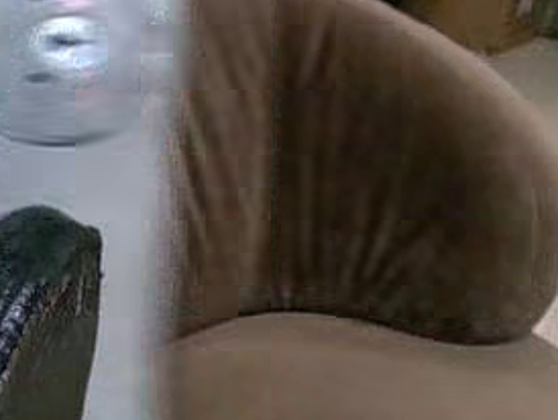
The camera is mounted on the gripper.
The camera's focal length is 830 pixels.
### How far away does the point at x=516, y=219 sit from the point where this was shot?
759 mm

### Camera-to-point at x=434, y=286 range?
777 mm

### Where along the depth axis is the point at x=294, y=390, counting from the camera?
683 mm

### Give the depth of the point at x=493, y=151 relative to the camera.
759 mm

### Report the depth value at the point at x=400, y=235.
776 mm

